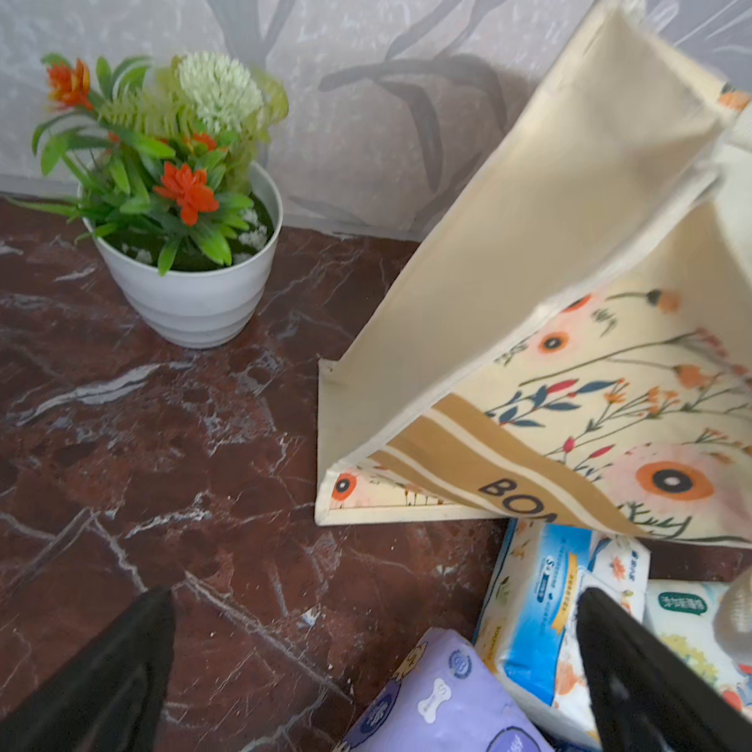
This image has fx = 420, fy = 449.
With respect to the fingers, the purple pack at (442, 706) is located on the right.
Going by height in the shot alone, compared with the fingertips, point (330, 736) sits lower.
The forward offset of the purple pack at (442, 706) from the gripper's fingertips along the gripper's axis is 8 cm.
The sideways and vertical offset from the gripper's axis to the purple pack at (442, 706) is 4 cm right and 19 cm down.
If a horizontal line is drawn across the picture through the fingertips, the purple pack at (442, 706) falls below it.
